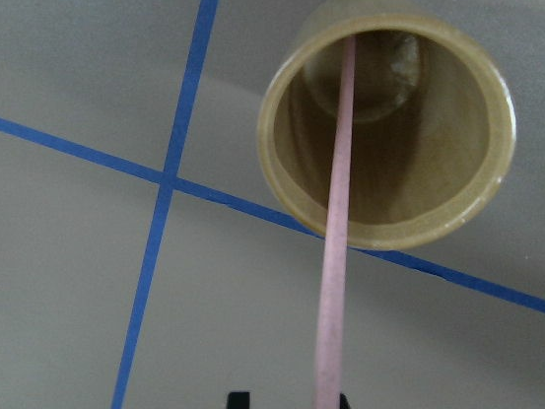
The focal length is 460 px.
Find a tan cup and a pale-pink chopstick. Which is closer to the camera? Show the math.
Tan cup: pixel (386, 123), depth: about 24.9 cm
Pale-pink chopstick: pixel (334, 231), depth: about 14.5 cm
Compare the depths: 14.5 < 24.9
Answer: pale-pink chopstick
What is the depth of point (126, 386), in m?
0.414
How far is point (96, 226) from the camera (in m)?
0.339
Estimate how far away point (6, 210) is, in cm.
34.5
